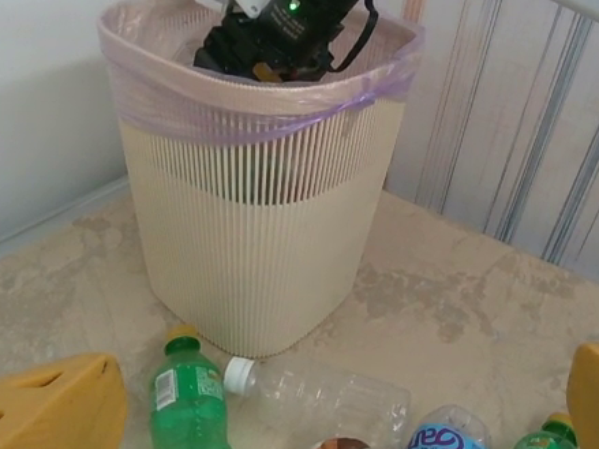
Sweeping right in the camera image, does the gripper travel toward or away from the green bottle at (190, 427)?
away from

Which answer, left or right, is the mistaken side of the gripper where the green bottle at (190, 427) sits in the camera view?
right

